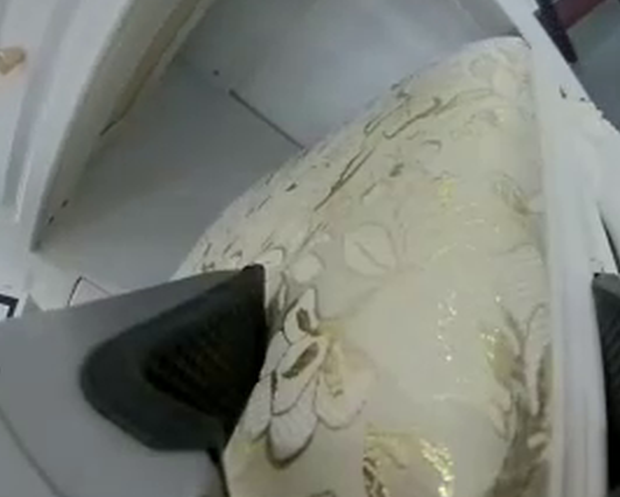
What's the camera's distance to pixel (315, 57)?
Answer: The depth is 81.1 cm.
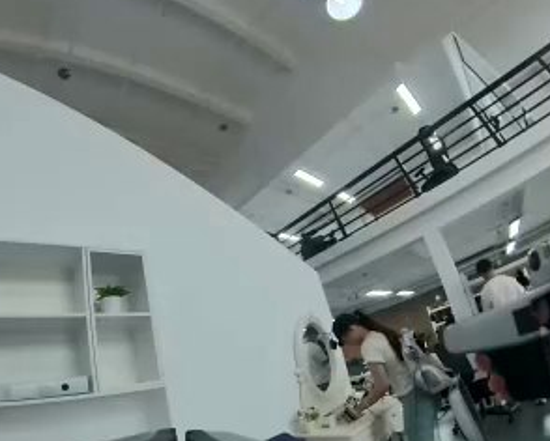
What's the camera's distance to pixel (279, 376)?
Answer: The depth is 192.1 cm.
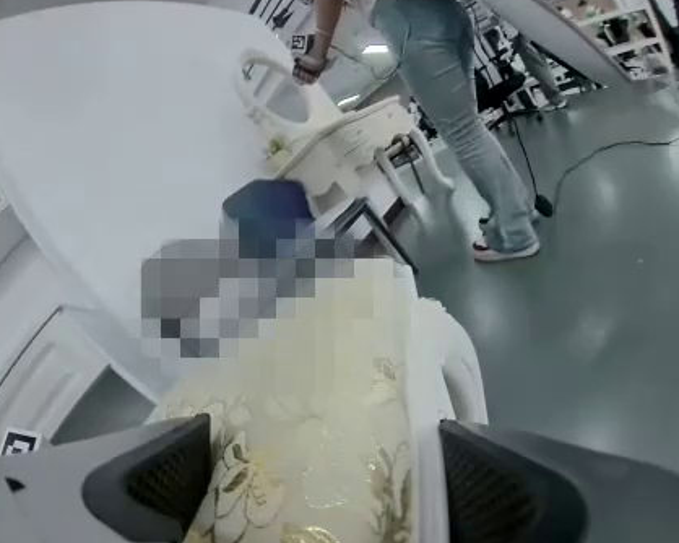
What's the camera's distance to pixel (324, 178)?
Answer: The depth is 121.2 cm.
